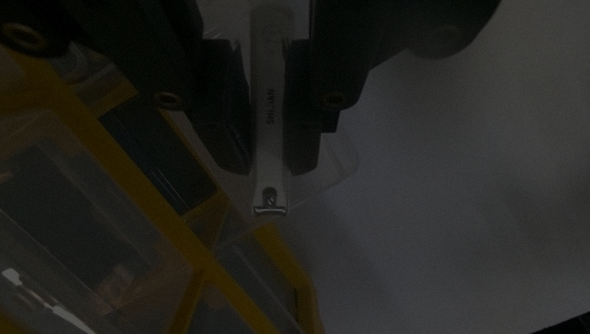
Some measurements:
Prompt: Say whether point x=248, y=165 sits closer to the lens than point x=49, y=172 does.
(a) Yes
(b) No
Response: a

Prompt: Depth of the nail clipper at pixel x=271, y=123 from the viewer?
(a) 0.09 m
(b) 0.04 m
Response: a

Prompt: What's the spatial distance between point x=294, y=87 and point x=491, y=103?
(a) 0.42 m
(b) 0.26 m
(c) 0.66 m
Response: b

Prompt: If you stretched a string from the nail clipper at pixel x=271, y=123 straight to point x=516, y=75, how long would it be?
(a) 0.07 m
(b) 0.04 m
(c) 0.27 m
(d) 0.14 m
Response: c

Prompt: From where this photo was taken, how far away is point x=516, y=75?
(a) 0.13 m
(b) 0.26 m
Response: b

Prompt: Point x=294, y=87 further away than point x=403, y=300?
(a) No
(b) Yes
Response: a

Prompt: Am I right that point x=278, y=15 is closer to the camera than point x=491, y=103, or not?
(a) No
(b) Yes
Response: b

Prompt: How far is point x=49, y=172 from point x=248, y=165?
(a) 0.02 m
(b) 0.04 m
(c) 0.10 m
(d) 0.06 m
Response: c

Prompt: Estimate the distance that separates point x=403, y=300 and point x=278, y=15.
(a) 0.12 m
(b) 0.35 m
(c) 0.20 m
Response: b

